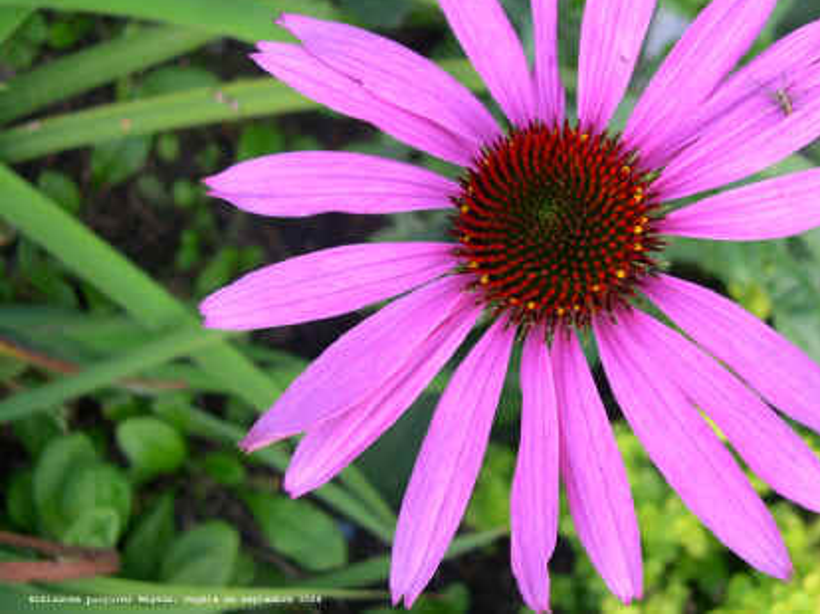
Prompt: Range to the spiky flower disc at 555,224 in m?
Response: The depth is 0.203 m.

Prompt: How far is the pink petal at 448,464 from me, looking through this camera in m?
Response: 0.186 m or so.

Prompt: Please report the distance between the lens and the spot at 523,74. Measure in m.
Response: 0.201 m or so.

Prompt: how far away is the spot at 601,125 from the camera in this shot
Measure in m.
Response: Close to 0.208 m.

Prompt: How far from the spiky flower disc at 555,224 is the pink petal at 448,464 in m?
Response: Estimated: 0.042 m.

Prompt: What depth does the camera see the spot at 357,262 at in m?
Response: The camera is 0.190 m from the spot at 357,262.

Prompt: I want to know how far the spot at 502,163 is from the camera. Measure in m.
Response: The camera is 0.205 m from the spot at 502,163.

